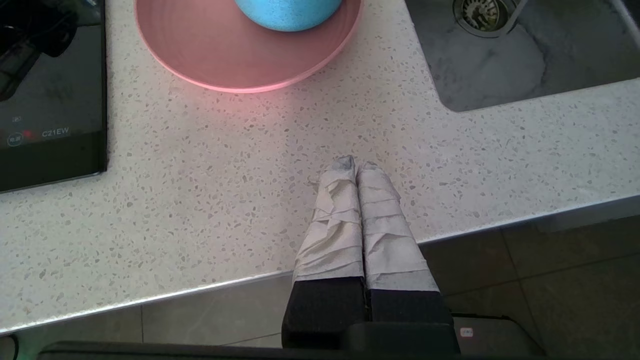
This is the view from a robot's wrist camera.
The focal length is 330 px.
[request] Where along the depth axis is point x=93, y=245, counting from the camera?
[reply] 10.2 inches.
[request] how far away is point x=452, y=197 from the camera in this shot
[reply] 10.5 inches.
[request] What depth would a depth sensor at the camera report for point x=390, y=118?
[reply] 11.3 inches.
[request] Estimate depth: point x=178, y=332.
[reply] 43.7 inches.
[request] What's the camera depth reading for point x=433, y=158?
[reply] 10.9 inches.
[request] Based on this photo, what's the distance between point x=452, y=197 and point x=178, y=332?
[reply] 45.2 inches.
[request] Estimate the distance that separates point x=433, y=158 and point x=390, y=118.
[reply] 2.0 inches.
